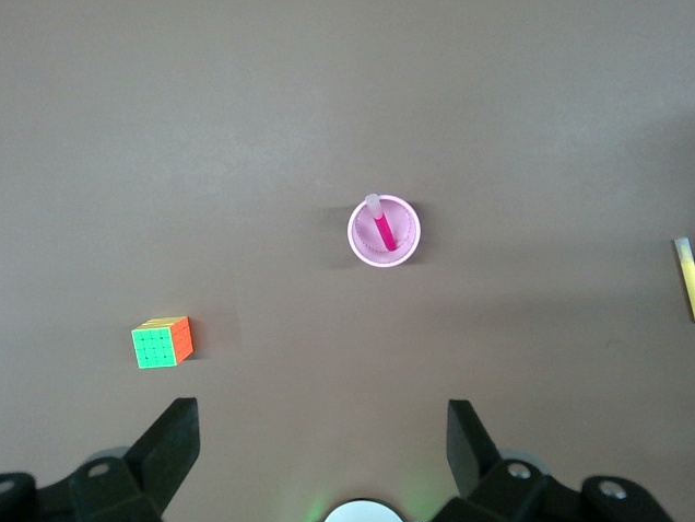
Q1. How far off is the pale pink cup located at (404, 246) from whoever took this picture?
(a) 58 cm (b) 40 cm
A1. (a) 58 cm

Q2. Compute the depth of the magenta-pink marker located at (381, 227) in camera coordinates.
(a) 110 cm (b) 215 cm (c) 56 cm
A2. (c) 56 cm

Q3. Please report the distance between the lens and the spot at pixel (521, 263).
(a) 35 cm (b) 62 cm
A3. (b) 62 cm

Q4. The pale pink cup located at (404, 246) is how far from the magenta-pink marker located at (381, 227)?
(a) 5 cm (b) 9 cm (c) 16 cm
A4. (a) 5 cm

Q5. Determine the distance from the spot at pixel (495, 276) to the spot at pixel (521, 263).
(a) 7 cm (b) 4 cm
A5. (b) 4 cm

